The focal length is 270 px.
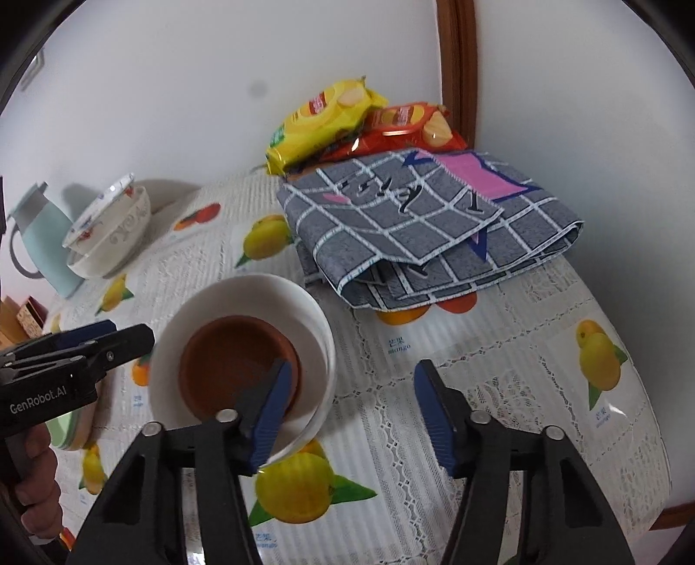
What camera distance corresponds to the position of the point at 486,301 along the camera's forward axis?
0.637 ft

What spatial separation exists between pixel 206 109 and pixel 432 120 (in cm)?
36.4

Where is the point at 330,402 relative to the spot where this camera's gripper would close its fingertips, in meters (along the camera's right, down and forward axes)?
(-0.012, 0.014, -0.008)

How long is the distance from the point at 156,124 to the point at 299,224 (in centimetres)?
39.7

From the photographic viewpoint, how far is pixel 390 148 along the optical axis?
30.8 centimetres

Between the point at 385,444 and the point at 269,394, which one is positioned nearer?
the point at 269,394

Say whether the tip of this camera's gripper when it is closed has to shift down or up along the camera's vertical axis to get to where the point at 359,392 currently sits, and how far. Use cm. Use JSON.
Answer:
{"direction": "down", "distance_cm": 2.7}

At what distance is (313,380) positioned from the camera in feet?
0.46

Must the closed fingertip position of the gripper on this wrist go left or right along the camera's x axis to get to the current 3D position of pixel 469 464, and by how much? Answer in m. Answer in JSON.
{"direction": "right", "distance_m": 0.028}

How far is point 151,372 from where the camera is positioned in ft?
0.42

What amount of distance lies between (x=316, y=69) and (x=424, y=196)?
32.7cm

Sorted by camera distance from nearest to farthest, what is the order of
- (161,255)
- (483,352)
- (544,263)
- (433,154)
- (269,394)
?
(269,394), (483,352), (544,263), (433,154), (161,255)

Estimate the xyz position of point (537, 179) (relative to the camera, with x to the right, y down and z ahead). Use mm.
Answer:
(300, -190, 327)

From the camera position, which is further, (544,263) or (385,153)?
(385,153)

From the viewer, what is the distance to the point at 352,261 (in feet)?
0.51

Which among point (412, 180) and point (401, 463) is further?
point (412, 180)

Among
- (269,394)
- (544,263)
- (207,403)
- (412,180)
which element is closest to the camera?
(269,394)

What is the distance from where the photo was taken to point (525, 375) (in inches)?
6.01

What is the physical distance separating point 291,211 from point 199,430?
7.79 inches

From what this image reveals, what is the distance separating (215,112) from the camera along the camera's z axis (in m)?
0.33

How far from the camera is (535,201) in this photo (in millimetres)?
205

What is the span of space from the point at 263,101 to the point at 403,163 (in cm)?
29.7

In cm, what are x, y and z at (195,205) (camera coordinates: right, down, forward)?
(-25.8, -14.9, 36.7)

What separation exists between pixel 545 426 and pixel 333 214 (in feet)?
0.71

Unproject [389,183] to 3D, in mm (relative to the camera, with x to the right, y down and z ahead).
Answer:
(35, -110, 243)

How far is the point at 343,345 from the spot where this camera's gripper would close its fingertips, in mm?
65

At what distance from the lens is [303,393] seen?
0.14 metres
